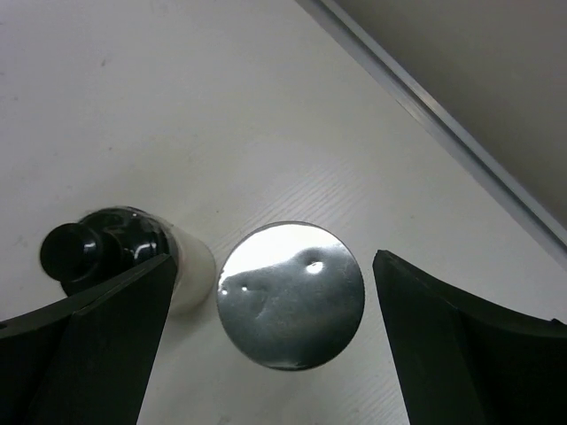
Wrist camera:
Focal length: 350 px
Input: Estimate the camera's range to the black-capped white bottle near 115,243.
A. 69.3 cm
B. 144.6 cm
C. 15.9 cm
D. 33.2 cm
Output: C.
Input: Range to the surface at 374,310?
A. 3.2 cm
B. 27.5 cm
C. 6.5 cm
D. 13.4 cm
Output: B.
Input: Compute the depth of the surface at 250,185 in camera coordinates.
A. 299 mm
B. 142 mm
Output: A.
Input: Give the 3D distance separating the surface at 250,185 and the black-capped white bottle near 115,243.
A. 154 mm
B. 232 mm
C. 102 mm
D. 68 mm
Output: A.
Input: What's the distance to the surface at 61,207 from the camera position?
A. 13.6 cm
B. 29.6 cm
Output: B.
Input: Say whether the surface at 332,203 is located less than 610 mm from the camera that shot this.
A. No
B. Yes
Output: B.
